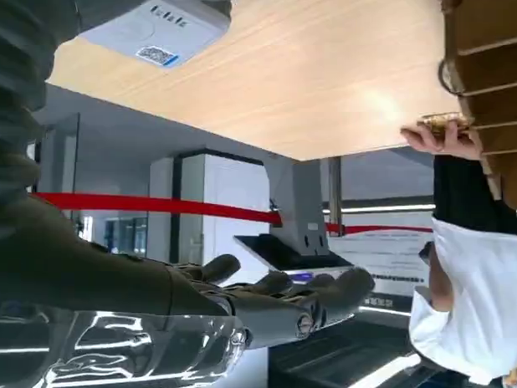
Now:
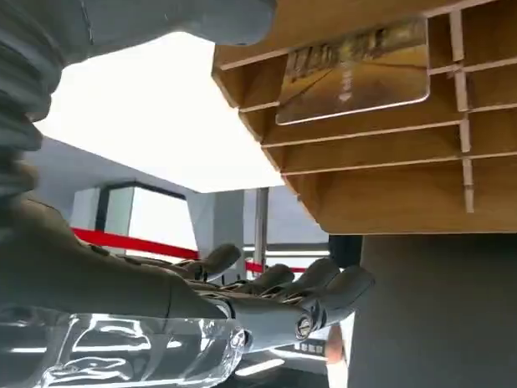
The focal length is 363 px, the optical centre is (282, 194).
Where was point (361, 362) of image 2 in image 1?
out of view
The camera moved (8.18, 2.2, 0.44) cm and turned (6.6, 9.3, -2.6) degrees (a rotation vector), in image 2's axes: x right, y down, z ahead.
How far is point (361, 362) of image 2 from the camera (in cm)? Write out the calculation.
In image 1: out of view, so can't triangulate
Estimated depth ~ 23.9 cm
